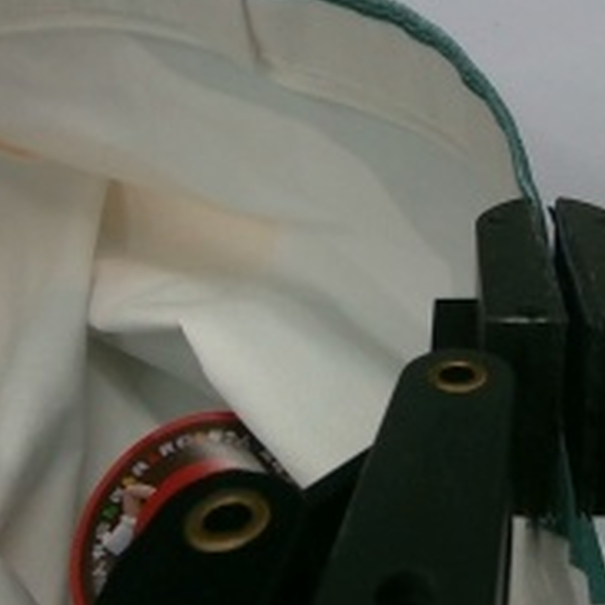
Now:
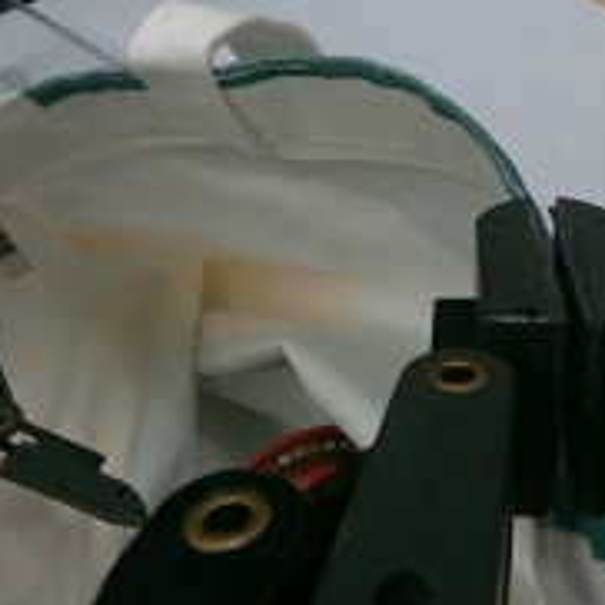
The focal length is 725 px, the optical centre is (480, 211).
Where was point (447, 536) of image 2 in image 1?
on the gripper
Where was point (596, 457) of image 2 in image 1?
on the gripper
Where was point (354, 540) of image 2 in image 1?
on the gripper
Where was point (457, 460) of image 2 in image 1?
on the gripper
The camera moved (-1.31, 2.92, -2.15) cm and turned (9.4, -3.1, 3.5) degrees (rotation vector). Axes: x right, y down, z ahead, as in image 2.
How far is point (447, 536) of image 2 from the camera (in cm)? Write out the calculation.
Same point in image 1: it moves with the camera, so can't triangulate
Estimated depth ≈ 5.1 cm
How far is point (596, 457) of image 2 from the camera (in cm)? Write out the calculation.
Same point in image 1: it moves with the camera, so can't triangulate
Estimated depth ≈ 7.8 cm
